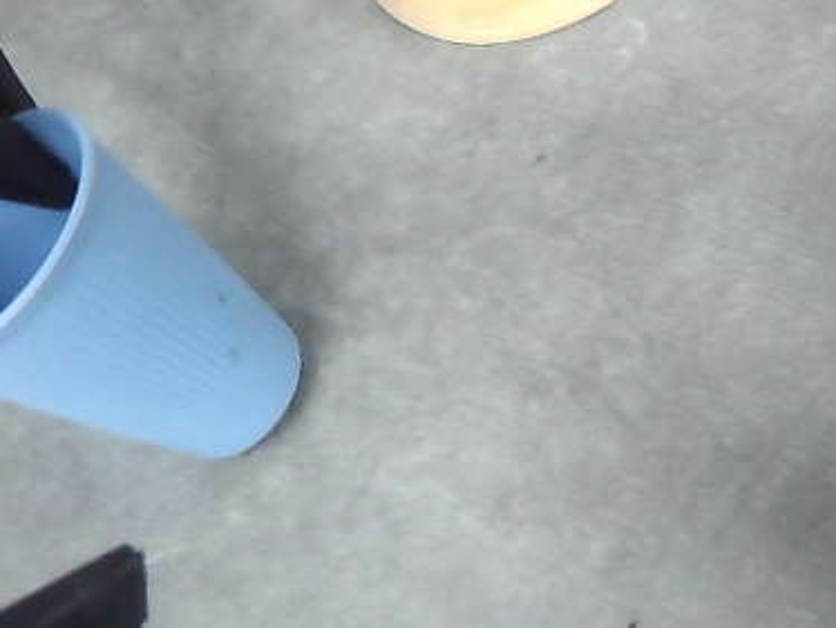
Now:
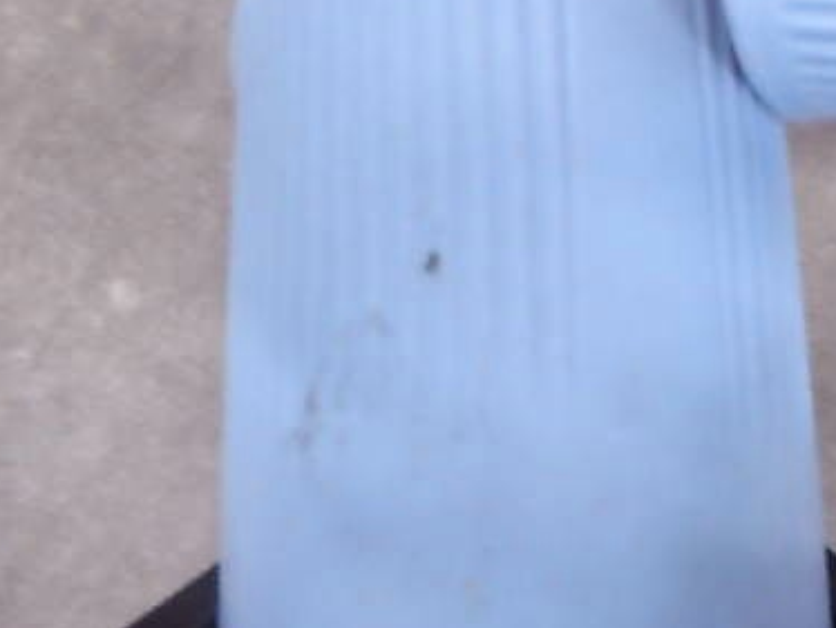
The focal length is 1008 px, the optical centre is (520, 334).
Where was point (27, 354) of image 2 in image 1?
out of view
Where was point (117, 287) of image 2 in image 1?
out of view
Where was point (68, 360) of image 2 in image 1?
out of view
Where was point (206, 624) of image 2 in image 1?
on the gripper
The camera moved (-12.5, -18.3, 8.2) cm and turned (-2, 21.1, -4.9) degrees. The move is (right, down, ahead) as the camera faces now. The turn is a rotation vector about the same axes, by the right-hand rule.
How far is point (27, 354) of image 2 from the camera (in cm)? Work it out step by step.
Same point in image 1: out of view, so can't triangulate
Depth by eye ≈ 27.8 cm
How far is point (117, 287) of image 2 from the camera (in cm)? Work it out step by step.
Same point in image 1: out of view, so can't triangulate
Depth by eye ≈ 28.6 cm
